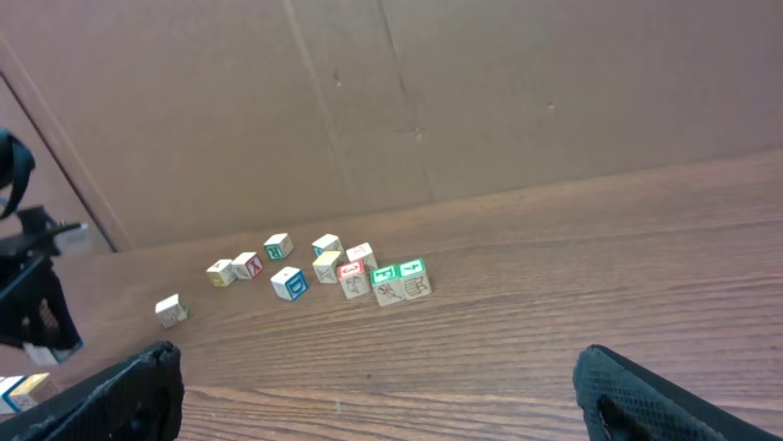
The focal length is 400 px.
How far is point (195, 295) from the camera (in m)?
0.608
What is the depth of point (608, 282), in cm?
36.6
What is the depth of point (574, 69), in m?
0.509
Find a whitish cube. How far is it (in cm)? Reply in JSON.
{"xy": [289, 282], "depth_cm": 50.3}
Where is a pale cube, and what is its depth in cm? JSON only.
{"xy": [387, 286], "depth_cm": 43.3}
